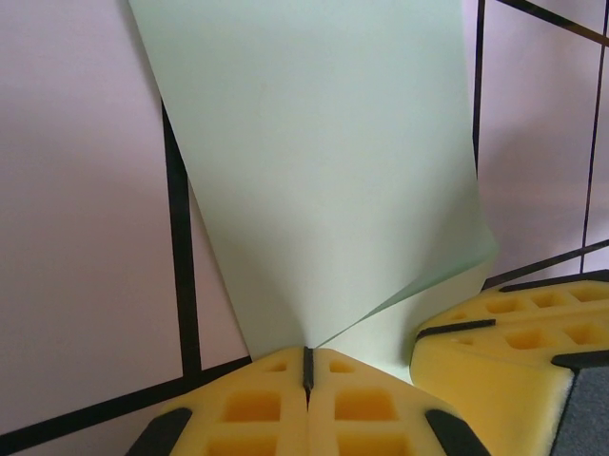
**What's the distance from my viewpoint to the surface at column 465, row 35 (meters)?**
0.117 meters

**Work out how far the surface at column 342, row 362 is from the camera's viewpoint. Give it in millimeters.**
82 millimeters

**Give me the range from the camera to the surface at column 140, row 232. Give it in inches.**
2.8 inches

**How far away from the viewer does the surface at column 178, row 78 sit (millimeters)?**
71 millimeters

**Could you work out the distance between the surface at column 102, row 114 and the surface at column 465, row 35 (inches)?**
4.3 inches

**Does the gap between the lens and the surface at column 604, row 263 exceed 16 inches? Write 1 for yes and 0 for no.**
0

